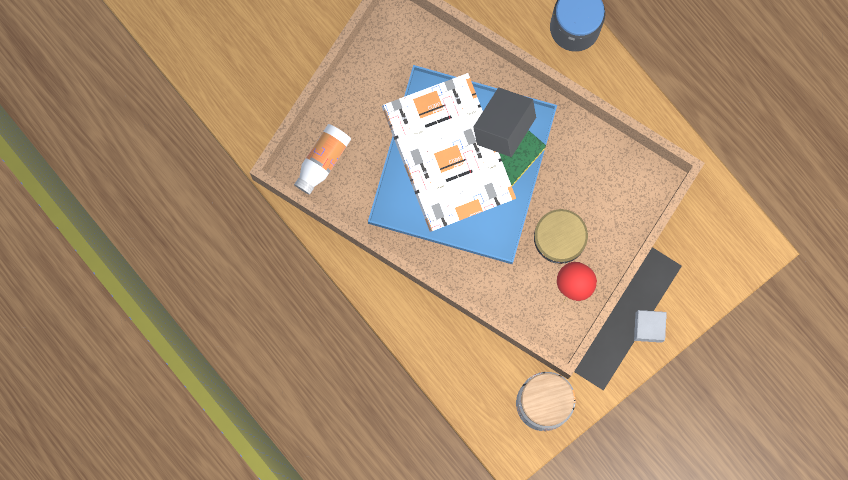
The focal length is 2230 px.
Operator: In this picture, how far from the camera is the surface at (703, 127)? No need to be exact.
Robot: 4.4 m
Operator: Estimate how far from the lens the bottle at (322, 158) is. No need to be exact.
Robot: 3.6 m
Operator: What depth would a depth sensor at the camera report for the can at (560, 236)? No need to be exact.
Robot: 3.6 m
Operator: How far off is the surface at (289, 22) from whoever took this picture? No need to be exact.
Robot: 3.6 m
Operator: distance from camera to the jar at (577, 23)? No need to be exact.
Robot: 3.5 m
